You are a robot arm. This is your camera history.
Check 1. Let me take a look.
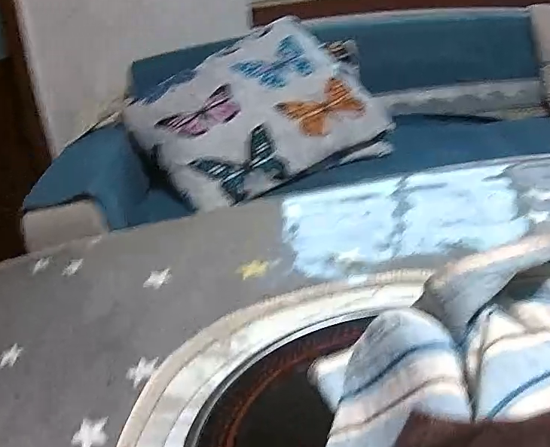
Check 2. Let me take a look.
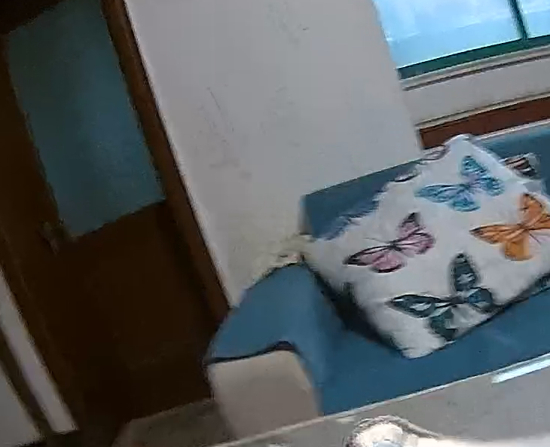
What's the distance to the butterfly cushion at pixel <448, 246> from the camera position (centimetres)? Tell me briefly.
Roughly 131.7 centimetres.

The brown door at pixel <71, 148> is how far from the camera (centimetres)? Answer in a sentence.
It's 229.5 centimetres away.

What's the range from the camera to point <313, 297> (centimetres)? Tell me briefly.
Maybe 136.7 centimetres.

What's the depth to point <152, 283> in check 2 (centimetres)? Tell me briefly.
About 216.4 centimetres.

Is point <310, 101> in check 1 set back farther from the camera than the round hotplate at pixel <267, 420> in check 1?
yes

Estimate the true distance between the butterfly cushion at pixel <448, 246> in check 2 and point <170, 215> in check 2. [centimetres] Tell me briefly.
Approximately 114.2 centimetres.

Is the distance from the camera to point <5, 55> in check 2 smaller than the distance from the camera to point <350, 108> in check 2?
no

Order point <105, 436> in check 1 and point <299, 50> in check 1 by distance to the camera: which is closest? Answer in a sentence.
Point <105, 436> in check 1 sits closer.

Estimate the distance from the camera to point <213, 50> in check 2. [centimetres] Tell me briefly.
Roughly 185.5 centimetres.

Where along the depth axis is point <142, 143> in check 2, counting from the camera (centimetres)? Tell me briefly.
224.2 centimetres from the camera.

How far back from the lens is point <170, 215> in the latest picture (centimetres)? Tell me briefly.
Maybe 211.2 centimetres.

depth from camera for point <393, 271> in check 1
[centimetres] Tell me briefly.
Roughly 40.8 centimetres.

